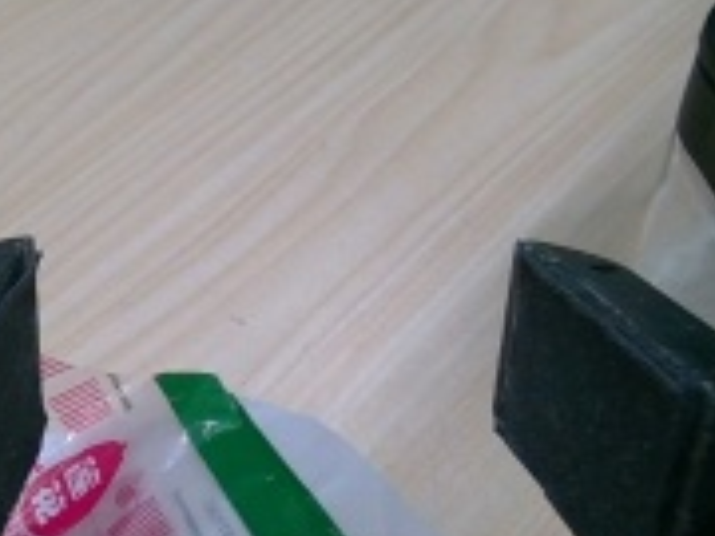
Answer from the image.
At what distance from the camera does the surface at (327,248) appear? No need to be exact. approximately 239 mm
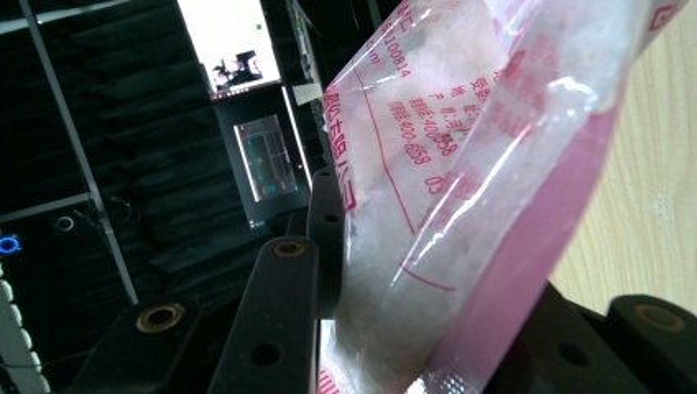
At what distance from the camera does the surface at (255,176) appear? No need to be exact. approximately 2028 mm
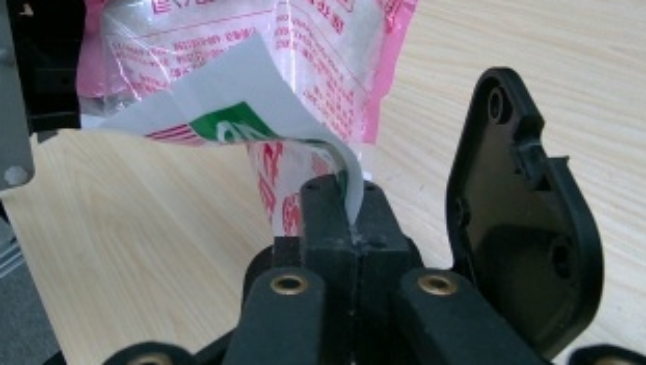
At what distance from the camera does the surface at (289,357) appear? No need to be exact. approximately 57 mm
